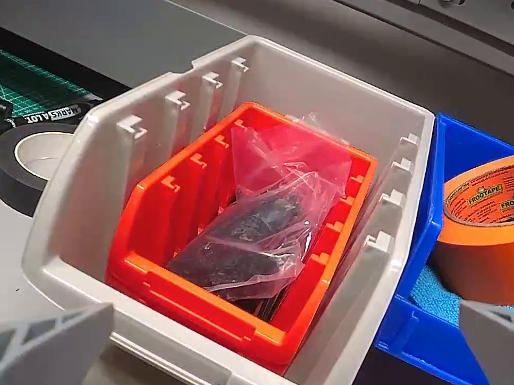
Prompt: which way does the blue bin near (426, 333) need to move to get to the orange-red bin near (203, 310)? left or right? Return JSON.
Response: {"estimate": "left"}

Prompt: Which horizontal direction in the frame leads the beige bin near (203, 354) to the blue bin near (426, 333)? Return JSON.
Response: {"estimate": "right"}

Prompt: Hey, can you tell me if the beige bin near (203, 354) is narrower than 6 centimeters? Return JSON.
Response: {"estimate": false}

